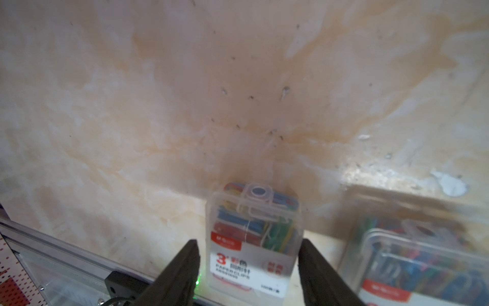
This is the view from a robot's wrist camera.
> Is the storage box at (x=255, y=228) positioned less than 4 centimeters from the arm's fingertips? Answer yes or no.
Yes
